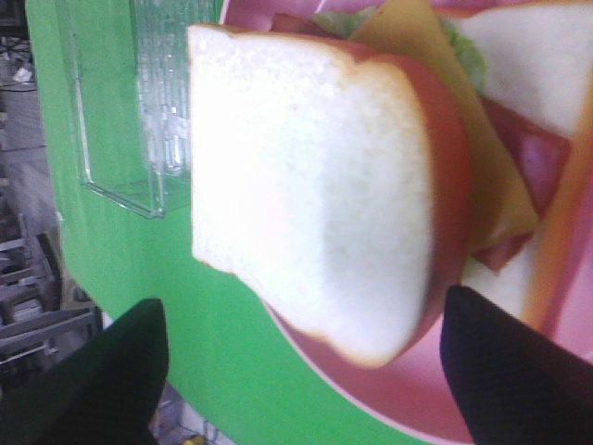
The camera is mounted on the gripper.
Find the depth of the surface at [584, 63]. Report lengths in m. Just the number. 0.116
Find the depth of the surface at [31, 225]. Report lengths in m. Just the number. 3.301
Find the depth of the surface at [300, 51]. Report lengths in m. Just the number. 0.139
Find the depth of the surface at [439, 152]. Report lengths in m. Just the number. 0.119
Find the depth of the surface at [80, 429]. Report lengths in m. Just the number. 0.075
